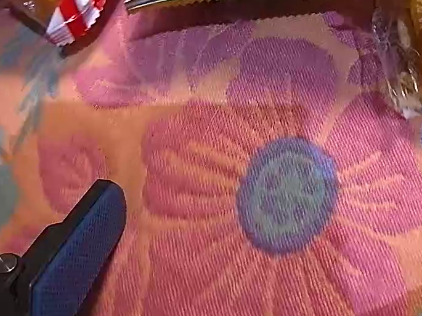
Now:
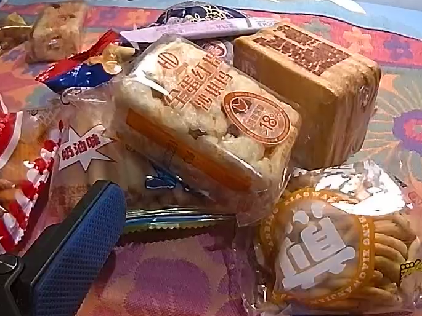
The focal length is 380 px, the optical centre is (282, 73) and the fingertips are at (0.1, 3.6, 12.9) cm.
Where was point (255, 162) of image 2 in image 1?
out of view
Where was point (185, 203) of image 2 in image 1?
out of view
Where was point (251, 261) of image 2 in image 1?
[393, 42]
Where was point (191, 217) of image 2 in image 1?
out of view
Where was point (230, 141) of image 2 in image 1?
out of view
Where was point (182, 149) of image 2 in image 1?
out of view
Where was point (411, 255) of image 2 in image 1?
out of view
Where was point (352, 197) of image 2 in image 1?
out of view
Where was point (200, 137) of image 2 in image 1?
out of view
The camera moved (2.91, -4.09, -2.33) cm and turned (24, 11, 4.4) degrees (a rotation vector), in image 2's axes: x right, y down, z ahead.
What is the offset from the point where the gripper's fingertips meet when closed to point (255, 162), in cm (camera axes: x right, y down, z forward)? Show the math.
Same point in image 1: out of view, so can't triangulate
Depth by eye ~ 13.8 cm
Right of the camera = (x - centre x) * depth / focal length = (255 - 282) * 13.8 / 380 = -1.0 cm
Down from the camera = (y - centre y) * depth / focal length = (162 - 73) * 13.8 / 380 = 3.2 cm
From the fingertips = (right, down, depth) - fingertips = (-1.0, 3.2, 13.8) - (0.1, 3.6, 12.9) = (-1.1, -0.4, 0.9) cm
Between the fingers? maybe
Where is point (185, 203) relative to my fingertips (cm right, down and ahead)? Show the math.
Same point in image 1: out of view, so can't triangulate
Depth by eye ~ 15.3 cm
Right of the camera ~ -4.2 cm
Down from the camera ~ 5.6 cm
From the fingertips = (right, down, depth) - fingertips = (-4.2, 5.6, 15.3) - (0.1, 3.6, 12.9) = (-4.3, 2.0, 2.4) cm
Between the fingers? no
